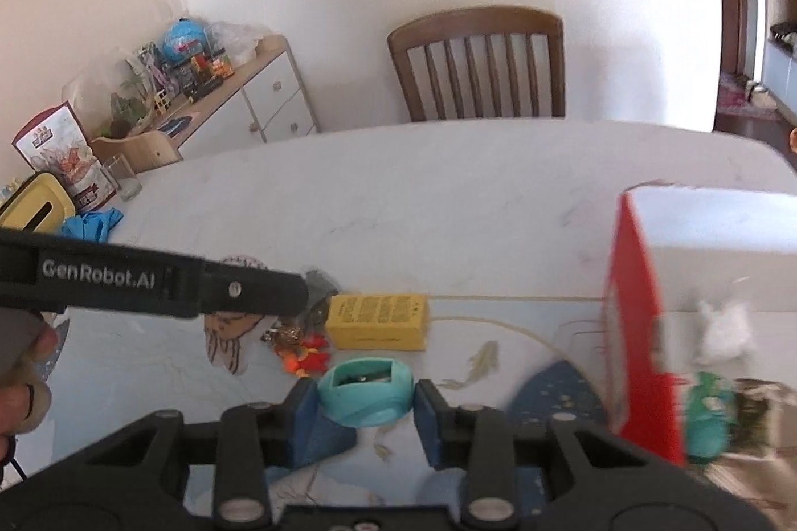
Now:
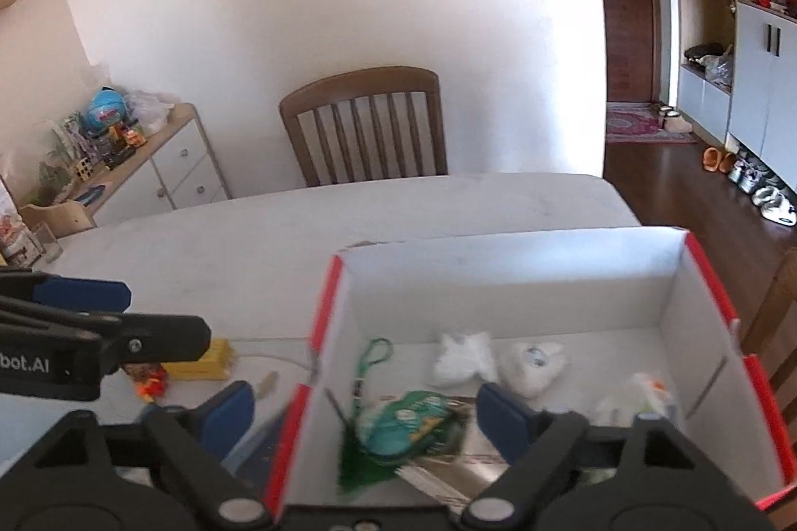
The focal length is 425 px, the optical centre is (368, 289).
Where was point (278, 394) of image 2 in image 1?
[503, 372]
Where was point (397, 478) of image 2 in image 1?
hidden
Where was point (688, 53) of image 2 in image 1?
[774, 29]
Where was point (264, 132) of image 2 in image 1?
[361, 70]
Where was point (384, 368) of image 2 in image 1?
hidden
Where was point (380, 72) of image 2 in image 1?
[500, 11]
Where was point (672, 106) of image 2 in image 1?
[757, 81]
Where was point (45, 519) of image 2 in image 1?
on the gripper
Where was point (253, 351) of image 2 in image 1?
[457, 313]
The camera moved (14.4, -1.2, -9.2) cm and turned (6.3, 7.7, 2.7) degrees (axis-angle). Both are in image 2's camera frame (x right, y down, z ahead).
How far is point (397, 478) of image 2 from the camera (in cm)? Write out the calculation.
Same point in image 1: hidden, so can't triangulate
Depth by eye ≈ 28.9 cm
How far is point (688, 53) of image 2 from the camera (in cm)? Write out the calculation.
Same point in image 1: (774, 29)
Lens distortion: too large to triangulate
Depth by eye ≈ 186.3 cm
